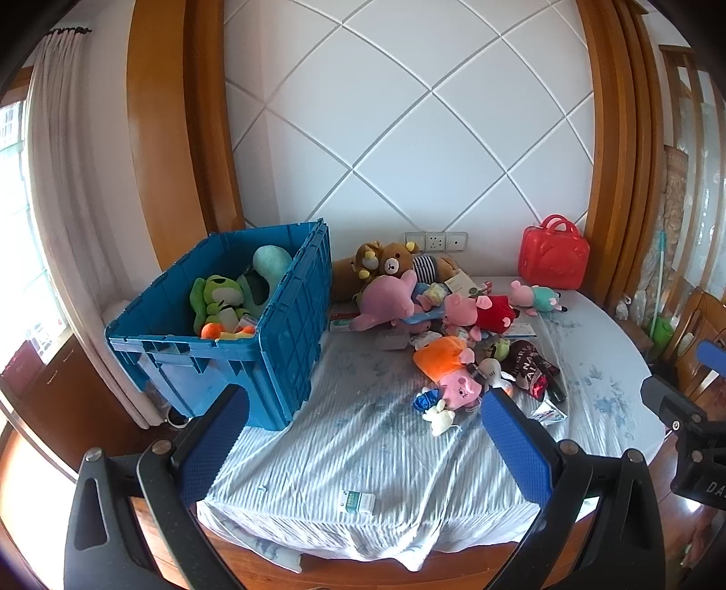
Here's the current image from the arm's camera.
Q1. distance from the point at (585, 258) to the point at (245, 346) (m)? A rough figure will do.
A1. Estimated: 1.20 metres.

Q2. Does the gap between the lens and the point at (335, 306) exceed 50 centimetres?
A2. yes

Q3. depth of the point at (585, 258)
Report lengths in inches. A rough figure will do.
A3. The depth is 33 inches.

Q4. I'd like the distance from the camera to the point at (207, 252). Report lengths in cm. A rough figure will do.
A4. The point at (207, 252) sits about 80 centimetres away.

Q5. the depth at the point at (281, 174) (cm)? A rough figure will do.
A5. Approximately 93 centimetres.

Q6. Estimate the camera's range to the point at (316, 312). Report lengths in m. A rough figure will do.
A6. I'd estimate 0.64 metres.

